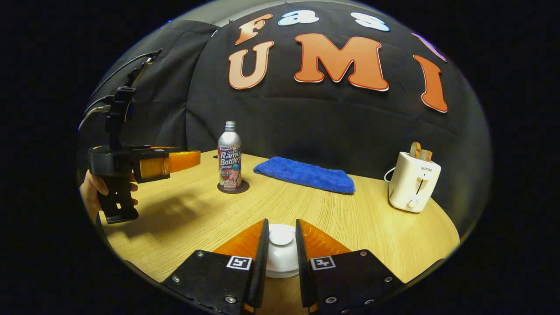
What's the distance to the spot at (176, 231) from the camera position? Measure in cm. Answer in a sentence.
In camera coordinates, the spot at (176, 231) has a depth of 17.5 centimeters.
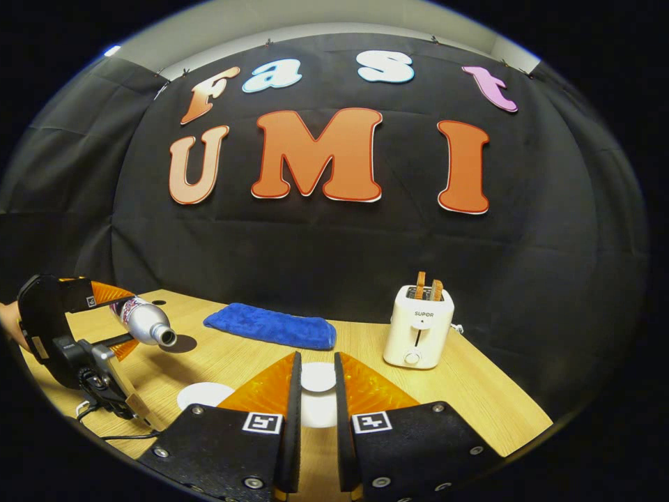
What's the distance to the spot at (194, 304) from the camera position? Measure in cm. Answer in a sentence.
In camera coordinates, the spot at (194, 304) has a depth of 65.4 centimeters.
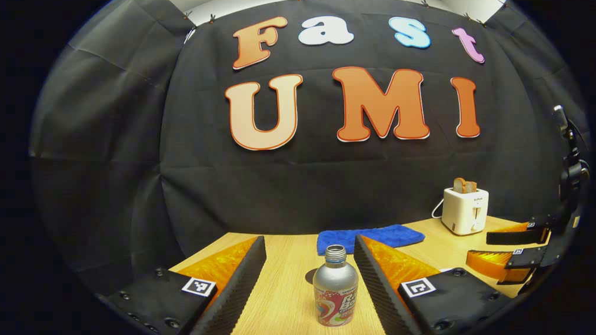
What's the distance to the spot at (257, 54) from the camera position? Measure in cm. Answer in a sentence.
In camera coordinates, the spot at (257, 54) has a depth of 60.0 centimeters.
